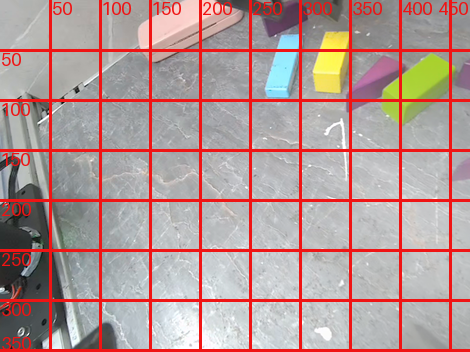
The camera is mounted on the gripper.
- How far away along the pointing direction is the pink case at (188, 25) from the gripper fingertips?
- 400 millimeters.
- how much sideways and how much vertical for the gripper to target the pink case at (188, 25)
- You'd go 115 millimeters to the left and 78 millimeters up.
